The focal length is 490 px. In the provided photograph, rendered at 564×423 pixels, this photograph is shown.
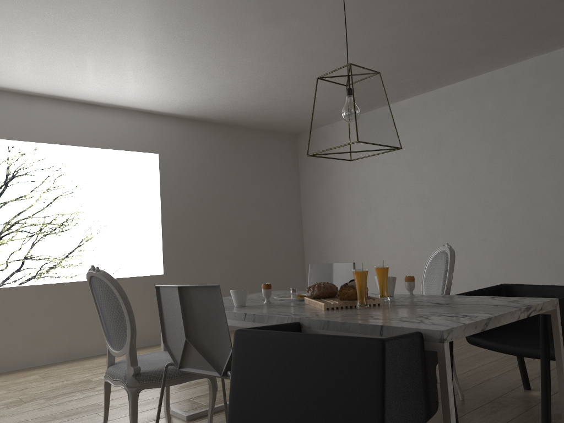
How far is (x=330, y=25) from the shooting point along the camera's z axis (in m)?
3.37

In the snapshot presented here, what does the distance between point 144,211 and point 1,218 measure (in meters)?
1.40

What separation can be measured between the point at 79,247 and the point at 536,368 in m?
4.12

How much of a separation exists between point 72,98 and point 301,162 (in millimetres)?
2919

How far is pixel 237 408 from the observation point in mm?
1560

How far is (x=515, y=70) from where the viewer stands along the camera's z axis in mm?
4319

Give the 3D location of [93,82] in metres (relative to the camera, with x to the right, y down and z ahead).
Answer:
(-1.60, -1.10, 4.15)

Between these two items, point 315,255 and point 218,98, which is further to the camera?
point 315,255

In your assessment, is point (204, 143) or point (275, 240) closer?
point (204, 143)

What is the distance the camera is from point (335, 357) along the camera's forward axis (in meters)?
1.37

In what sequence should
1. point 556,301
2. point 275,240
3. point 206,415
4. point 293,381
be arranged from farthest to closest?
point 275,240 → point 206,415 → point 556,301 → point 293,381

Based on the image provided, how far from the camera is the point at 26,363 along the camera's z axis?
4125mm

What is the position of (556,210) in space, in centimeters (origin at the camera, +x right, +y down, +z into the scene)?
(228, -1, 406)

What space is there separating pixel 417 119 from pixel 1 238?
4191mm

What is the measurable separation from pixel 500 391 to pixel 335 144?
12.4 ft

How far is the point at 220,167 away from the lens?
5623 mm

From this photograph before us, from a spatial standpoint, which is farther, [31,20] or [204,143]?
[204,143]

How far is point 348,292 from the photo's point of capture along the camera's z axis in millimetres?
2118

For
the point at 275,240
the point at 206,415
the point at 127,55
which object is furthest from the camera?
the point at 275,240

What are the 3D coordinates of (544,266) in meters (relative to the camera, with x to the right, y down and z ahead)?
(2.22, 0.47, 4.12)

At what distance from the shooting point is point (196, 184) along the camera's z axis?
17.7ft

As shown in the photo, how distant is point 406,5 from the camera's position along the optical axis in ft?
10.4

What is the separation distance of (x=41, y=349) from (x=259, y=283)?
2.44 m
